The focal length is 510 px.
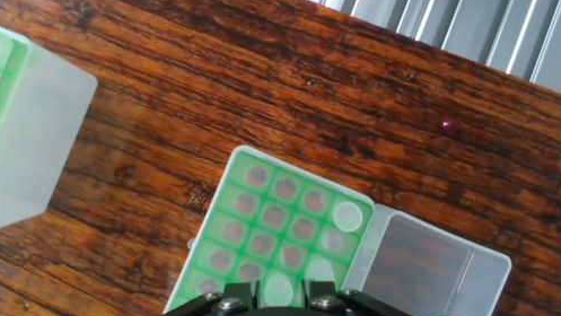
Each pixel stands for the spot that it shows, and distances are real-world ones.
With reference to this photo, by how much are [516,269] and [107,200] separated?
0.339m

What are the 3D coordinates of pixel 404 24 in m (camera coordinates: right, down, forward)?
(0.104, -0.112, 0.422)

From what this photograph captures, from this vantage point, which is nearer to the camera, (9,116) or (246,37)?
(9,116)

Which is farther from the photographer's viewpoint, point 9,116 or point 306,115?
point 306,115

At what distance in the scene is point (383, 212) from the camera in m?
0.415

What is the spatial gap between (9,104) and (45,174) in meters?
0.107

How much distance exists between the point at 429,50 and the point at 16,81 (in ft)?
0.999

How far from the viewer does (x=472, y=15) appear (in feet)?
1.390

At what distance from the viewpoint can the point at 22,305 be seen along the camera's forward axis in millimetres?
417

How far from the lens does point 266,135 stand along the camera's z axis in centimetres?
41.8

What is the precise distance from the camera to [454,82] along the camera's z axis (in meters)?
0.419

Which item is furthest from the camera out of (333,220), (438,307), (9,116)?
(438,307)

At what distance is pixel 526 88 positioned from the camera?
1.379ft

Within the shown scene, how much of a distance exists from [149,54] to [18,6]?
0.366 ft

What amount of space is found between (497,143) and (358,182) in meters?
0.119

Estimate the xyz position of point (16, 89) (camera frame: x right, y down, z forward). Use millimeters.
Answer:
(-149, -39, 292)

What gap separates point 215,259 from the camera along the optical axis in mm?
284

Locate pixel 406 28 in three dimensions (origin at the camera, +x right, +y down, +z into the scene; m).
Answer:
(0.105, -0.108, 0.422)

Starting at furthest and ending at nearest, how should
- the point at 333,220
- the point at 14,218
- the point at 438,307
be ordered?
1. the point at 438,307
2. the point at 14,218
3. the point at 333,220

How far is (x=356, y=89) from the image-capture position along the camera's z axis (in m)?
0.419

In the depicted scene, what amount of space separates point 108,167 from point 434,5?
0.300m

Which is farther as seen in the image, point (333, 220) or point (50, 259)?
point (50, 259)

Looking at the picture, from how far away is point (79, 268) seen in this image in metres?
0.417
